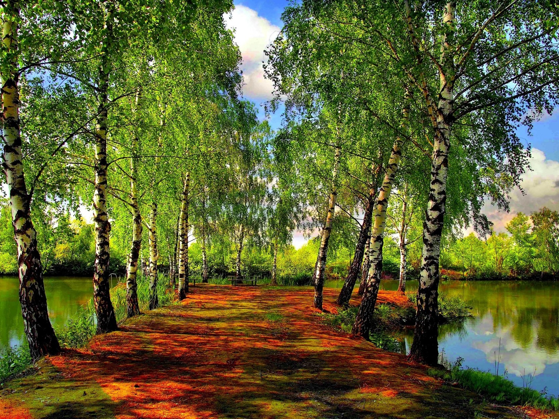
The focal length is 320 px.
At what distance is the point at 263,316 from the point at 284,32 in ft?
29.8

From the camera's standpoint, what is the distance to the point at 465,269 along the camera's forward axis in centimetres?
5250

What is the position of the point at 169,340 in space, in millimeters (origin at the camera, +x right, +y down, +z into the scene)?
(-2715, 3223, 7632)

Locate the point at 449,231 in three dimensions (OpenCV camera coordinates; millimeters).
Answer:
(8849, 1148, 17106)

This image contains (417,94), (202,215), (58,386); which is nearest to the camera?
(58,386)

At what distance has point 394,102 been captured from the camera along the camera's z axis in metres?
8.42

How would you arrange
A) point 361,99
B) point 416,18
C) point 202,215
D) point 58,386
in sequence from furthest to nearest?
point 202,215 > point 361,99 > point 416,18 > point 58,386

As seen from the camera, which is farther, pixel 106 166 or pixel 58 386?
pixel 106 166

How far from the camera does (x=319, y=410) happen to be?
162 inches

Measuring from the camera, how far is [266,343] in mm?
7622

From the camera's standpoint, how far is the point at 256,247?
25.8m

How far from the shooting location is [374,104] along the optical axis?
810 cm

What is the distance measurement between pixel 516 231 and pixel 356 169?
167 ft

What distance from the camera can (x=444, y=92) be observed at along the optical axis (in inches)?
268

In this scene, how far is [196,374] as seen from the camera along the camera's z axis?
534 centimetres

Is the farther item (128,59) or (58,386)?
(128,59)

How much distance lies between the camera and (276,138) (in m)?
10.9

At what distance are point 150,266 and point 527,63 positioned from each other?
518 inches

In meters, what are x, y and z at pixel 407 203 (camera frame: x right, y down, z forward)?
(8.30, -0.42, 21.11)

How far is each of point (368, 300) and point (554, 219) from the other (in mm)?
61650

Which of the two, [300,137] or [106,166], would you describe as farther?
[300,137]

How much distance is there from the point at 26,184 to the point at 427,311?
942 cm

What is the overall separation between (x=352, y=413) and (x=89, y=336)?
736 centimetres
